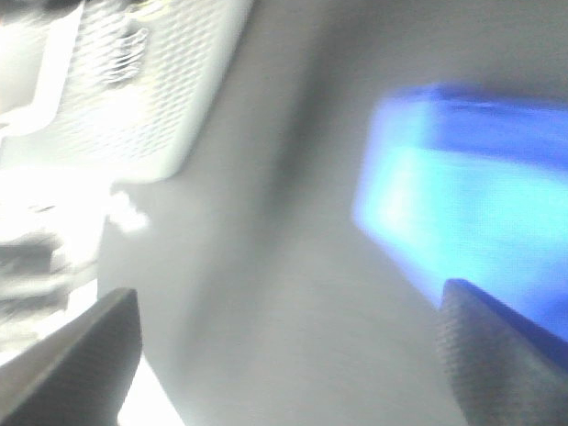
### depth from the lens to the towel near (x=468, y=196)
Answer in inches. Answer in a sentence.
Relative to the camera, the towel near (x=468, y=196) sits at a depth of 10.1 inches.

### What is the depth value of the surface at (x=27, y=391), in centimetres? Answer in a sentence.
From the viewpoint of this photo, the surface at (x=27, y=391) is 7.4 centimetres away.

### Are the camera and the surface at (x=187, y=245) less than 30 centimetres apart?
No

